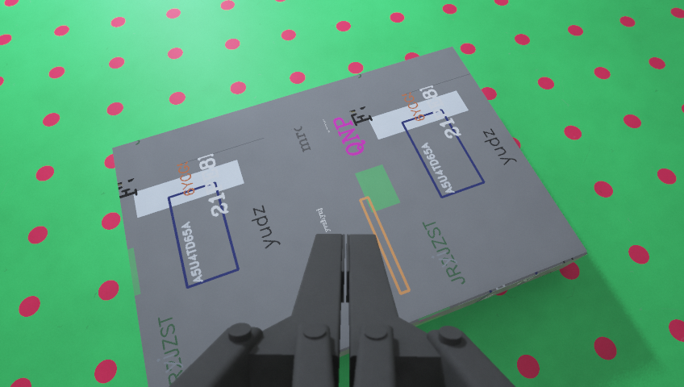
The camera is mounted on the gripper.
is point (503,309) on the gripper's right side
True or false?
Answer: True
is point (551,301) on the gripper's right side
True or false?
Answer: True
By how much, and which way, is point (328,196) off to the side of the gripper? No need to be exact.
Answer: Left 1 centimeter
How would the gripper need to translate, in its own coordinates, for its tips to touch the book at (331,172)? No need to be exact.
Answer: Left 1 centimeter, up 0 centimeters, forward 10 centimeters
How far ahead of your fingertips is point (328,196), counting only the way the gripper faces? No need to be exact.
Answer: 9 centimeters
